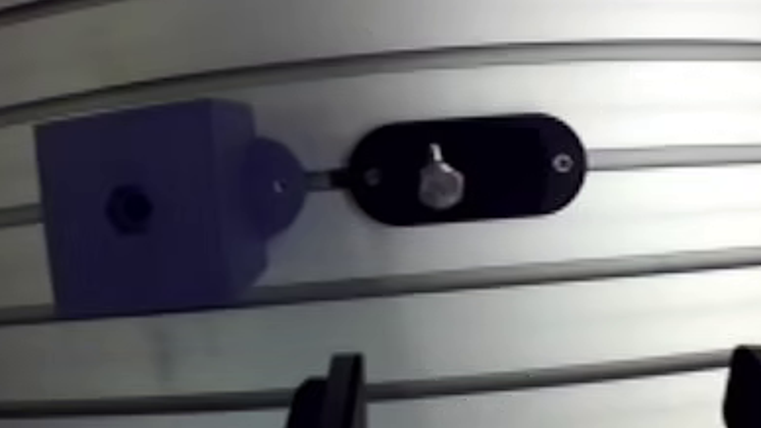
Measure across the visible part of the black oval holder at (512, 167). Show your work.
True size ≈ 4.4 cm
Opposite edges: (458, 118), (463, 220)
Size in pixels = √((463 - 458)² + (220 - 118)²) = 102 px
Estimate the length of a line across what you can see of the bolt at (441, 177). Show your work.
True size ≈ 2.1 cm
Opposite edges: (441, 156), (441, 211)
Size in pixels = 211 - 156 = 55 px
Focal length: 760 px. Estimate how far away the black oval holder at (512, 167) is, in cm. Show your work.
Depth = focal length × true size / size in pixels = 760 × 4.4 / 102 = 32.8 cm
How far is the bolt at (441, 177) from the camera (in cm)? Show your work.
Depth = focal length × true size / size in pixels = 760 × 2.1 / 55 = 29.0 cm
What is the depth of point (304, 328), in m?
0.347
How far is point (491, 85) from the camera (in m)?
0.326
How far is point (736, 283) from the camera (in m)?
0.345
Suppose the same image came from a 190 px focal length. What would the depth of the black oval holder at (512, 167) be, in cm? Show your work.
Depth = focal length × true size / size in pixels = 190 × 4.4 / 102 = 8.2 cm
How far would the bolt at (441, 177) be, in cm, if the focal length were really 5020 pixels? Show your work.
Depth = focal length × true size / size in pixels = 5020 × 2.1 / 55 = 191.7 cm
